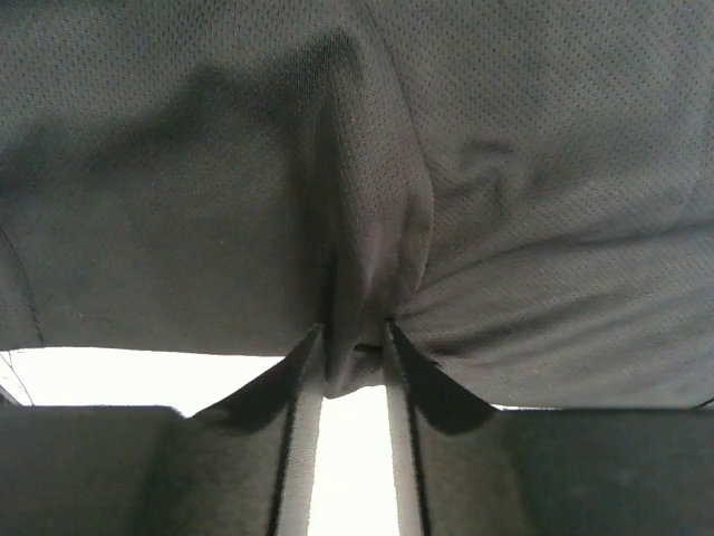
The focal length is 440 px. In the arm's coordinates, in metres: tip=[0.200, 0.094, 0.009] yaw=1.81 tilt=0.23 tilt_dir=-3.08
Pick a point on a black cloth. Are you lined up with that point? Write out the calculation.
Black cloth: pixel (231, 173)
Where the gripper would land: (353, 329)
Error right in the image ≈ -0.031 m
Error up in the image ≈ 0.058 m
Image right, in the arm's axes = (cos(yaw), sin(yaw)) = (cos(1.81), sin(1.81)) = (-0.237, 0.972)
Image up, in the arm's axes = (-sin(yaw), cos(yaw)) = (-0.972, -0.237)
Move = error right × image right + error up × image up = -0.031 × (-0.237, 0.972) + 0.058 × (-0.972, -0.237) = (-0.049, -0.044) m
Goal = tip + move = (0.200, 0.094) + (-0.049, -0.044) = (0.151, 0.050) m
Length of the move = √((-0.049)² + (-0.044)²) = 0.066 m
Lined up (within 0.02 m)? 0.066 ≥ 0.02, so no
